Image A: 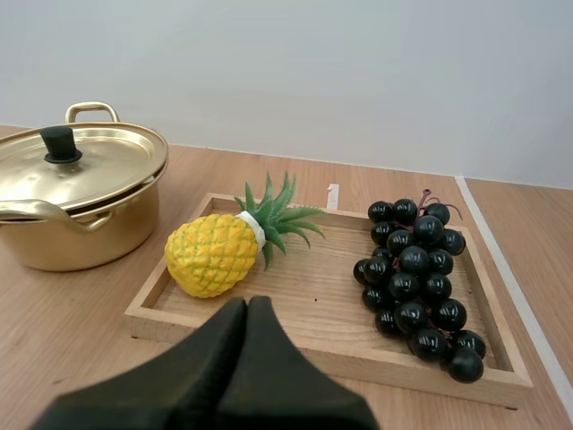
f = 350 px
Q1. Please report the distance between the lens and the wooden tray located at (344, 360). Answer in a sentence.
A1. From the lens, the wooden tray located at (344, 360) is about 0.221 metres away.

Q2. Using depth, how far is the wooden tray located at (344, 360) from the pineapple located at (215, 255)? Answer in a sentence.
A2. The distance of the wooden tray located at (344, 360) from the pineapple located at (215, 255) is about 0.108 metres.

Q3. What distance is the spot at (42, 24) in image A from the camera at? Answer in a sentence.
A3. From where the picture was taken, the spot at (42, 24) in image A is about 0.435 metres away.

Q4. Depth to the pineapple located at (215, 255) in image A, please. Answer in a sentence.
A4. The depth of the pineapple located at (215, 255) in image A is 0.235 metres.

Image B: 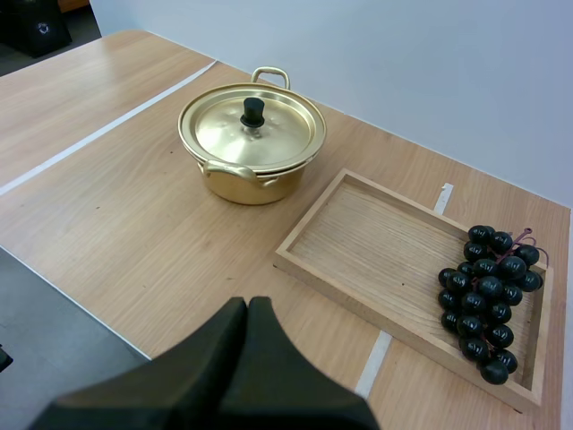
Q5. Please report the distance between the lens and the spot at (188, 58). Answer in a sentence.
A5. The distance between the lens and the spot at (188, 58) is 0.631 metres.

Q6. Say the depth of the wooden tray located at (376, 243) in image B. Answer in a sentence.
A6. The distance from the camera to the wooden tray located at (376, 243) in image B is 0.393 metres.

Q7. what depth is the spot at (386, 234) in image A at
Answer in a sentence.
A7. Looking through the camera, the spot at (386, 234) in image A is about 0.287 metres away.

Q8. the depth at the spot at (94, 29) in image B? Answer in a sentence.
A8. The range from the camera to the spot at (94, 29) in image B is 2.580 metres.

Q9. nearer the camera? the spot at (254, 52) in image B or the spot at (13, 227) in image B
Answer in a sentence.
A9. Weighing the spot at (254, 52) in image B against the spot at (13, 227) in image B for camera distance, the nearer is the spot at (13, 227) in image B.

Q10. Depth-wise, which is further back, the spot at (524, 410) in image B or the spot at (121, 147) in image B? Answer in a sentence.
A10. Of the spot at (524, 410) in image B and the spot at (121, 147) in image B, the camera is farther from the spot at (121, 147) in image B.

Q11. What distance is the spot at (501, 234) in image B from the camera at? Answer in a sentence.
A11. From where the picture was taken, the spot at (501, 234) in image B is about 0.349 metres away.

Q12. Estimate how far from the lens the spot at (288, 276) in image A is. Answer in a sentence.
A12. The spot at (288, 276) in image A sits 0.290 metres from the camera.

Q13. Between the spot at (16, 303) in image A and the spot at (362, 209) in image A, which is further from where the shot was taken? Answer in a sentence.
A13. Comparing the spot at (362, 209) in image A with the spot at (16, 303) in image A, the object at greater depth is the spot at (362, 209) in image A.

